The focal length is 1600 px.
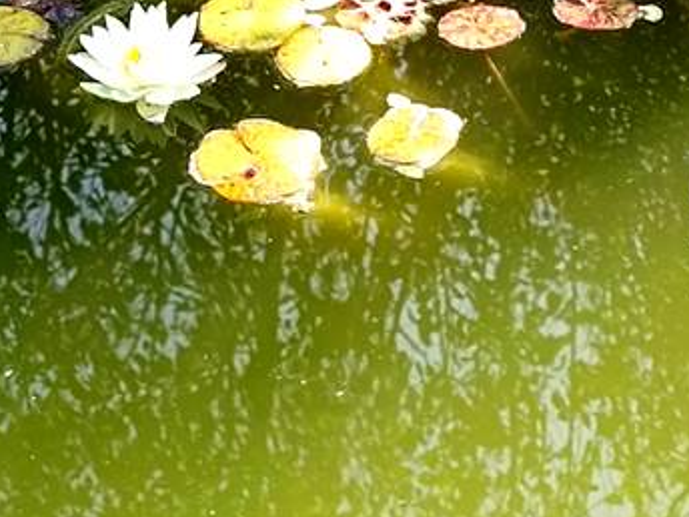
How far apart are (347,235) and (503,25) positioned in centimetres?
42

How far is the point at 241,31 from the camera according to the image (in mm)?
2019

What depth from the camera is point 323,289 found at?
1737 mm

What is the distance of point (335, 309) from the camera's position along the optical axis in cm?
172

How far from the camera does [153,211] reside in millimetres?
1819

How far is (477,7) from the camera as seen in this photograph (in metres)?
2.08

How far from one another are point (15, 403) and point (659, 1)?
39.9 inches

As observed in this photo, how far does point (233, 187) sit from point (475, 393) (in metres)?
0.38

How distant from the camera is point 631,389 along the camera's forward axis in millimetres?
1651

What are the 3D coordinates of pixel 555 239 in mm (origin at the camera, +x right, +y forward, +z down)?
(234, 1790, -22)

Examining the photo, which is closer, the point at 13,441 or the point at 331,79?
the point at 13,441

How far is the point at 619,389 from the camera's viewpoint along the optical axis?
1.65 m

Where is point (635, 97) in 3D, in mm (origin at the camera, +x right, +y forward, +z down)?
(355, 1961, -197)

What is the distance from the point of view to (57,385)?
165 centimetres

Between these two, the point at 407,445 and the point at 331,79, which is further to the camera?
the point at 331,79

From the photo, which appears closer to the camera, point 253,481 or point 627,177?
point 253,481

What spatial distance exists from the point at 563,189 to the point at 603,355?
0.79 ft

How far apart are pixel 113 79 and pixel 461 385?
58 centimetres

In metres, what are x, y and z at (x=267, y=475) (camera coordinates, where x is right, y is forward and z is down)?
(-0.08, 1.58, 0.21)

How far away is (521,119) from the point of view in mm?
1926

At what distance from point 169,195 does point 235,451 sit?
364 mm
